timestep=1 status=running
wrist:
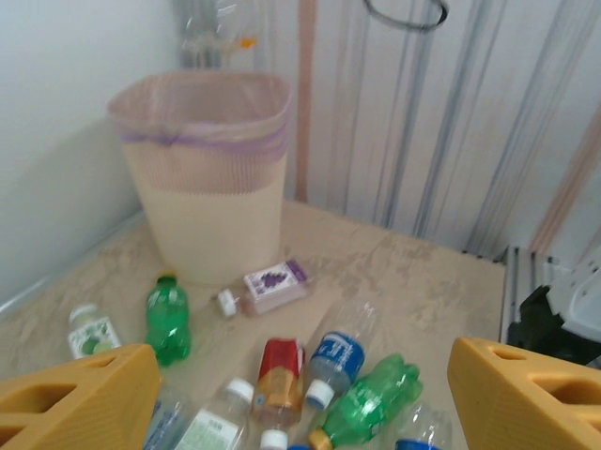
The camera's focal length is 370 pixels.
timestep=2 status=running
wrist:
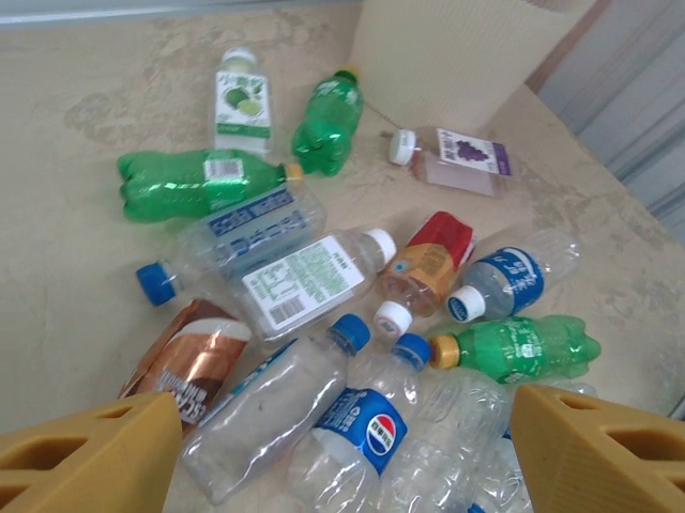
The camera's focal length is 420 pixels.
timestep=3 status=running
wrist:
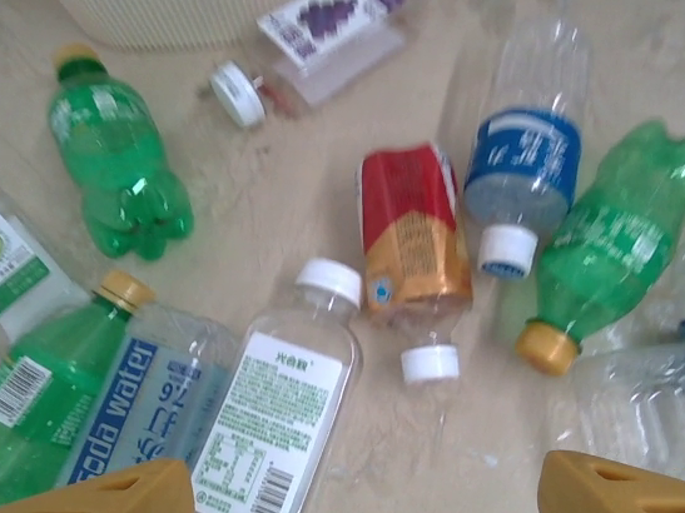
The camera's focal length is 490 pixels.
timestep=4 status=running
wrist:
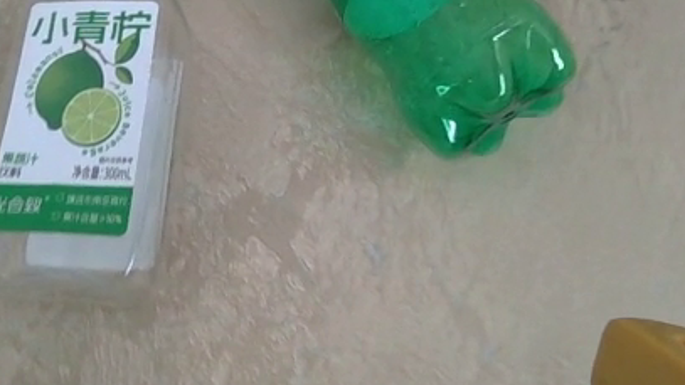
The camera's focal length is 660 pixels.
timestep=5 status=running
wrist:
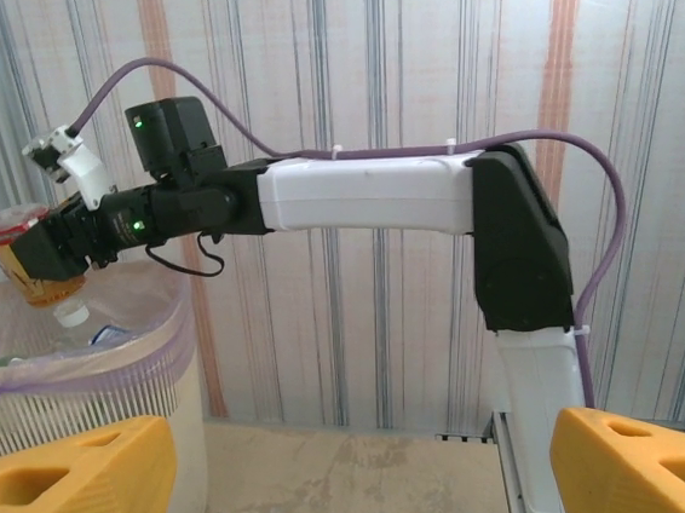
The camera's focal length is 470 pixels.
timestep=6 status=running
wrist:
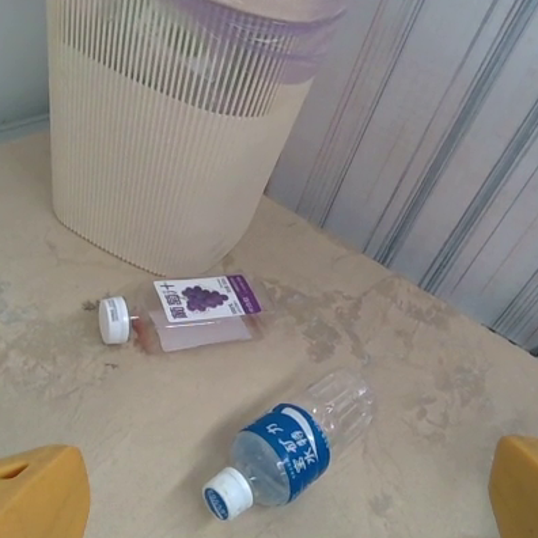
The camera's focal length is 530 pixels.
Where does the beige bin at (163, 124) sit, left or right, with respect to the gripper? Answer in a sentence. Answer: Measured against the claw, the beige bin at (163, 124) lies left.
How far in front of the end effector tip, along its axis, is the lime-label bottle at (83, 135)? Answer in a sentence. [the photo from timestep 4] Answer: The forward offset of the lime-label bottle at (83, 135) from the gripper's fingertips along the tool axis is 0.137 metres.
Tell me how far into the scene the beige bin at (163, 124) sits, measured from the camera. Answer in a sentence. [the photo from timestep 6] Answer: The picture puts the beige bin at (163, 124) at a depth of 0.429 metres.
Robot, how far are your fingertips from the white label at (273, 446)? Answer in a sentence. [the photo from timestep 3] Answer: From the end effector fingertips to the white label at (273, 446) it is 0.161 metres.
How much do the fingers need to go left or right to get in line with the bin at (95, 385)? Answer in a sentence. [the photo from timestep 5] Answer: To be in line with the bin at (95, 385), the fingertips should slide 0.234 metres to the left.
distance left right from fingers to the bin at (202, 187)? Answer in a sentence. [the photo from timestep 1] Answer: The TCP must translate sideways to align with the bin at (202, 187), by 0.136 metres to the left.
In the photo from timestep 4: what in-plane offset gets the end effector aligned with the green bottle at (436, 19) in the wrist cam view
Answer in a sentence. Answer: The horizontal and vertical correction to target the green bottle at (436, 19) is 0.058 metres to the right and 0.002 metres up.
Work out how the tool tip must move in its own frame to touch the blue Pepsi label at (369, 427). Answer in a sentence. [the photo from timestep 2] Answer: Using the gripper's own axes, the move from the fingertips to the blue Pepsi label at (369, 427) is 0.020 metres to the right, 0.163 metres down and 0.137 metres forward.
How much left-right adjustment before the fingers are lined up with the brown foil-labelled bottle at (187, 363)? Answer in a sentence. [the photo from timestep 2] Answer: The left/right gap between the gripper fingers and the brown foil-labelled bottle at (187, 363) measures 0.101 metres to the left.
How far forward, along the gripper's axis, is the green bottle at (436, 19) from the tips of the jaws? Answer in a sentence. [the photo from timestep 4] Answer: In the gripper's forward direction, the gap from the tips to the green bottle at (436, 19) measures 0.148 metres.
